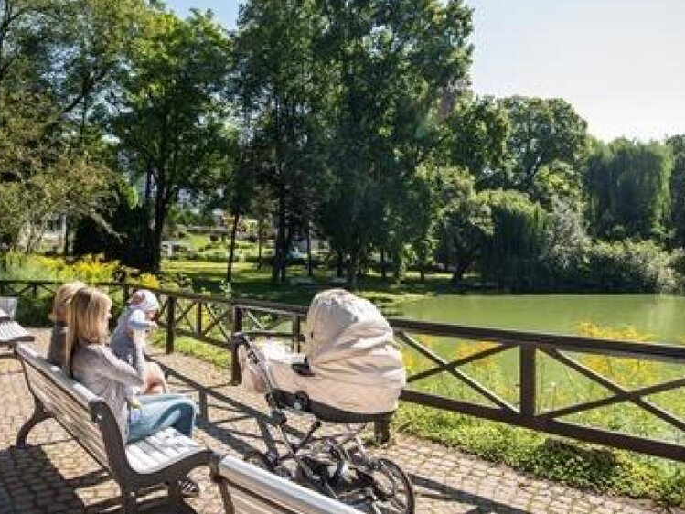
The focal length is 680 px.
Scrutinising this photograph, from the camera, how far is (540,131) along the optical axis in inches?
2179

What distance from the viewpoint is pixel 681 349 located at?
17.0ft

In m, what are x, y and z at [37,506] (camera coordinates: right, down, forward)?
(-2.19, 1.79, 4.80)

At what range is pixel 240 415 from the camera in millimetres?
7438

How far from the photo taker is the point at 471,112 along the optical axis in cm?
3322

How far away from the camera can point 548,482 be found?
18.5 feet

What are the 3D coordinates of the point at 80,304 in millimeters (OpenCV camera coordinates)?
(-1789, 321, 4593)

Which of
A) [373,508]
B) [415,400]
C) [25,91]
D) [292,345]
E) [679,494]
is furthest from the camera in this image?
[25,91]

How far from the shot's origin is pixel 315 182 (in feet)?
107

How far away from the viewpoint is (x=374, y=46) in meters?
33.2

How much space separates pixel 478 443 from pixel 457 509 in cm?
163

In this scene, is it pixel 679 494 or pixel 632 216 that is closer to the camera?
pixel 679 494

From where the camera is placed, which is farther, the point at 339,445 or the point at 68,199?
the point at 68,199

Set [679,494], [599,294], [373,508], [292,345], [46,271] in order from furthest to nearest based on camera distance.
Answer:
[599,294], [46,271], [292,345], [679,494], [373,508]

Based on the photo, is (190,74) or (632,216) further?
(632,216)

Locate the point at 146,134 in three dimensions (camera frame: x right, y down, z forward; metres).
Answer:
(-10.73, -6.69, 36.98)

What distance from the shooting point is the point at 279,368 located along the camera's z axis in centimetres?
479

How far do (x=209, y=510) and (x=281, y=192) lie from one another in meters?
33.3

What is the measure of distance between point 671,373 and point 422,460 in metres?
5.42

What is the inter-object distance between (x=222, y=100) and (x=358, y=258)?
11.4 m

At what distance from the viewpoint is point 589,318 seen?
1115 inches

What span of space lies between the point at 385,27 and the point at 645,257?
23.3m

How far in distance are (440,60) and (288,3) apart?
783cm
